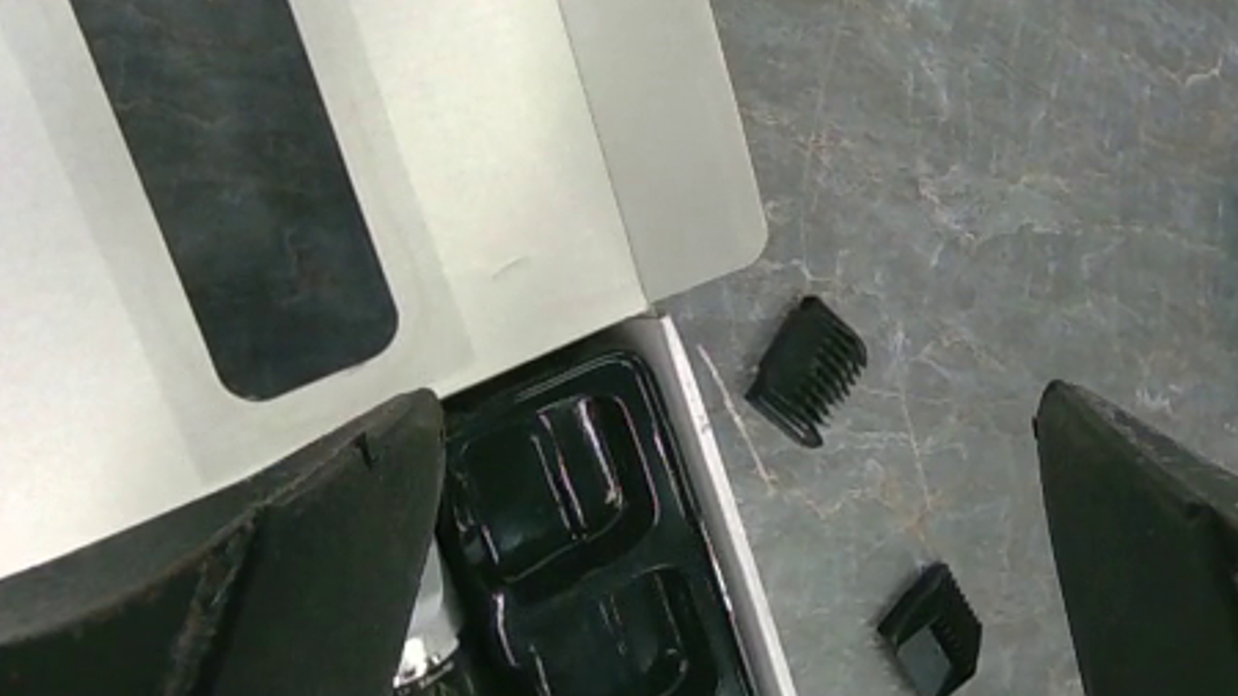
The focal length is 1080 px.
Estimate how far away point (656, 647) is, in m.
0.343
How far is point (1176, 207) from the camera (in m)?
0.584
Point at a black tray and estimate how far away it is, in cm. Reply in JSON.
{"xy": [573, 535], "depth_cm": 32.2}
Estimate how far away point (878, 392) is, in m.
0.458
